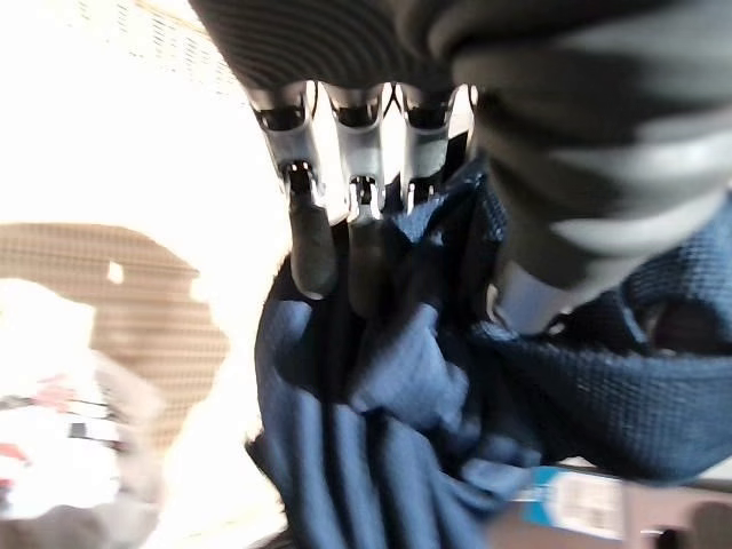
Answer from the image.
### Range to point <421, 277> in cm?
Roughly 11.3 cm

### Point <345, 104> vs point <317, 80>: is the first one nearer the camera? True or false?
False

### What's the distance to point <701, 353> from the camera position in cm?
Roughly 9.8 cm

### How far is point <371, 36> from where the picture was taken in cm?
Roughly 6.5 cm

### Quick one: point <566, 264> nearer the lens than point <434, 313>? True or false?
True

